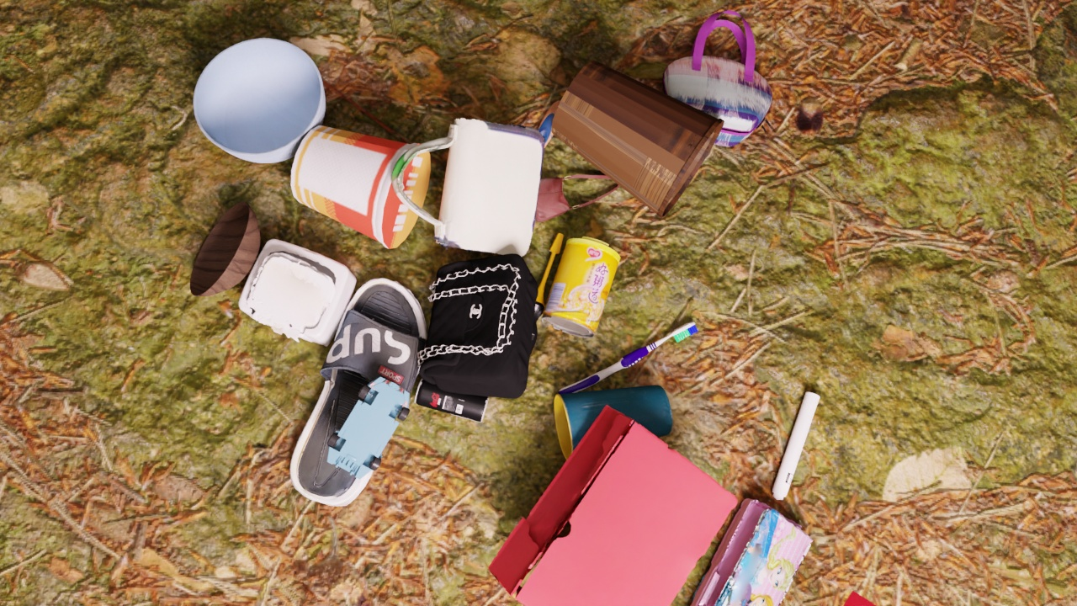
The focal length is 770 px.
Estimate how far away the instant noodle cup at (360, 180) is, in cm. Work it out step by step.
Opposite edges: (296, 151), (422, 205)
Physical span ≈ 15.9 cm
Apparent span = √((422 - 296)² + (205 - 151)²) = 137 px
Depth = focal length × physical span / apparent span = 770 × 15.9 / 137 = 89.4 cm
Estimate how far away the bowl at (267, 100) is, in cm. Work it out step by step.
Opposite edges: (192, 102), (326, 102)
Physical span ≈ 15.8 cm
Apparent span = 326 - 192 = 134 px
Depth = focal length × physical span / apparent span = 770 × 15.8 / 134 = 90.8 cm
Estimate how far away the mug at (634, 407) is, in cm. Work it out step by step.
Opposite edges: (555, 429), (669, 402)
Physical span ≈ 13.3 cm
Apparent span = √((669 - 555)² + (429 - 402)²) = 117 px
Depth = focal length × physical span / apparent span = 770 × 13.3 / 117 = 87.5 cm
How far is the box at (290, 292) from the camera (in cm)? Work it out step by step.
Opposite edges: (250, 271), (343, 313)
Physical span ≈ 11.5 cm
Apparent span = √((343 - 250)² + (313 - 271)²) = 102 px
Depth = focal length × physical span / apparent span = 770 × 11.5 / 102 = 86.8 cm
